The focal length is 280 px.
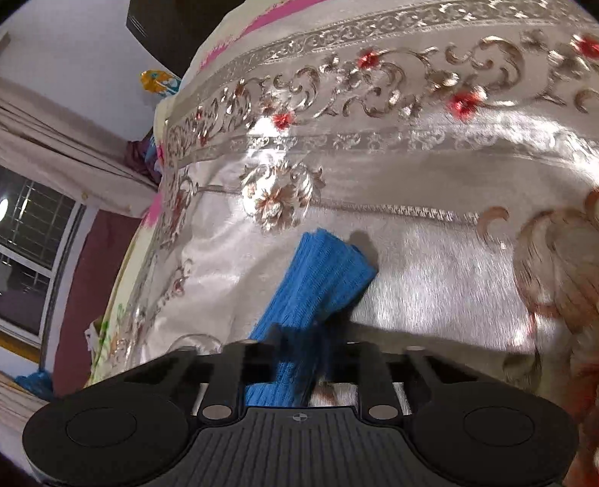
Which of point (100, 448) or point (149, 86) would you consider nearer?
point (100, 448)

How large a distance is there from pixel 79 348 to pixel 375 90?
7.367 feet

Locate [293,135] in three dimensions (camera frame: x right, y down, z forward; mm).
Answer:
(-5, -95, 236)

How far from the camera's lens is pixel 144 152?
59.78 inches

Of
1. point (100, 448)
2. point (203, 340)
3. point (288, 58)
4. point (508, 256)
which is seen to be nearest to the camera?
point (100, 448)

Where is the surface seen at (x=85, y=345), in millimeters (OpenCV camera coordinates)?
(-1520, 692, 1485)

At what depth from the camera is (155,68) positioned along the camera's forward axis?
1.147 m

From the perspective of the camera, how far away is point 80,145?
4.429 feet

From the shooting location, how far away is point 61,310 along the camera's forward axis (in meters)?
1.503

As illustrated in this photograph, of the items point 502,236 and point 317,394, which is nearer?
point 502,236

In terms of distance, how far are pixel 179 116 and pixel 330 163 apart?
1.405ft

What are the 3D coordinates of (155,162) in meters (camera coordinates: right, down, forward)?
(-0.883, -0.510, 1.532)

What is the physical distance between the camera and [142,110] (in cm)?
160.7

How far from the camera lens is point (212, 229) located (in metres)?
0.303

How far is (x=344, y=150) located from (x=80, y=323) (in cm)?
211.6

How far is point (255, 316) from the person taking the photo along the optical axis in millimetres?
212

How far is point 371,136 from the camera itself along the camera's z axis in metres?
0.176

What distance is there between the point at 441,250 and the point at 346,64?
0.561ft

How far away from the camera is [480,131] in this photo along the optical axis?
0.114 metres

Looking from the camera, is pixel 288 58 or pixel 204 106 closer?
pixel 288 58

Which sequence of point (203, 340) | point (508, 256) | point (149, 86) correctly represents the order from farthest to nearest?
1. point (149, 86)
2. point (203, 340)
3. point (508, 256)

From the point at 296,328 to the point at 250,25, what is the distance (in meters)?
0.364

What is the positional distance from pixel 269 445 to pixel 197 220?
0.315 m
